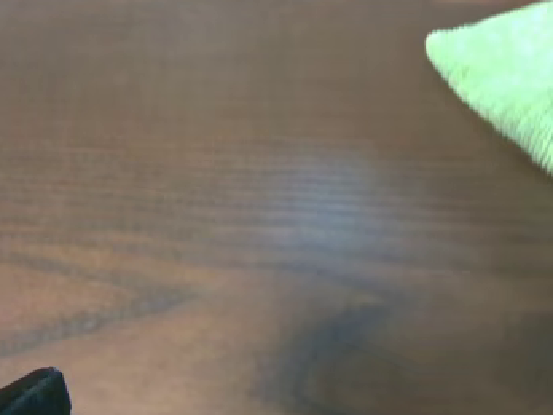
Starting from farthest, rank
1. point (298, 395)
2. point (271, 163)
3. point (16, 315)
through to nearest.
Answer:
point (271, 163), point (16, 315), point (298, 395)

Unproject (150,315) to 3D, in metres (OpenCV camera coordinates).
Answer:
(-0.050, 0.043, 0.212)

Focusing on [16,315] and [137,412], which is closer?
[137,412]

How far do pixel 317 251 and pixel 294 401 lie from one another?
6.2 cm

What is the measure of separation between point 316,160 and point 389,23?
0.099m

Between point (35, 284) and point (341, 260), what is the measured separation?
0.420ft

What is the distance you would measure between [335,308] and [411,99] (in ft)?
0.378

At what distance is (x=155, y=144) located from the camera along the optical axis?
0.827ft

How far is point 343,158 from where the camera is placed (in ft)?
0.794

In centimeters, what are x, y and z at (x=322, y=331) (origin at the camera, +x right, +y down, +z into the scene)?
(1.9, 4.9, 20.4)

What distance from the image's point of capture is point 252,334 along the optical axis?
20.5 centimetres

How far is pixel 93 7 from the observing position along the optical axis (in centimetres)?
30.1

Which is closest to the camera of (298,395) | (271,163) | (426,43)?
(298,395)

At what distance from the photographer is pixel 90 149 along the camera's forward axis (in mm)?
253

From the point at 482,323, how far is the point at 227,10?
0.699ft

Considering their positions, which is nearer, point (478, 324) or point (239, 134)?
point (478, 324)

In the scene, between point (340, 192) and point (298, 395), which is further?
point (340, 192)

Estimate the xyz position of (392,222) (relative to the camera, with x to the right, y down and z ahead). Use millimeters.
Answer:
(51, 7, 224)

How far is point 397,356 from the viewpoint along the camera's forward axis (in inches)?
7.73

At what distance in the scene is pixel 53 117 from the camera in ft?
0.866

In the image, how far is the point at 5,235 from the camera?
234mm

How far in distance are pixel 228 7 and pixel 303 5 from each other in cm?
4.2

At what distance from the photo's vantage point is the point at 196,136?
0.253 metres
